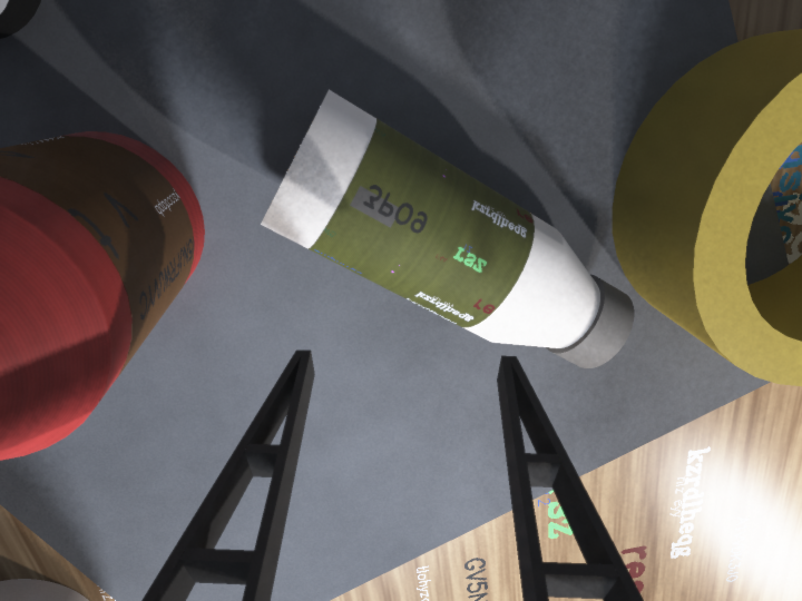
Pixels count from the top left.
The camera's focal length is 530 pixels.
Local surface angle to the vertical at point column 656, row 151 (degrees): 0
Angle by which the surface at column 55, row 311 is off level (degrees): 56
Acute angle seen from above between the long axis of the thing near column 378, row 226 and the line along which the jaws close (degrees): 30
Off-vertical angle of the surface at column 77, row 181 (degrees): 0
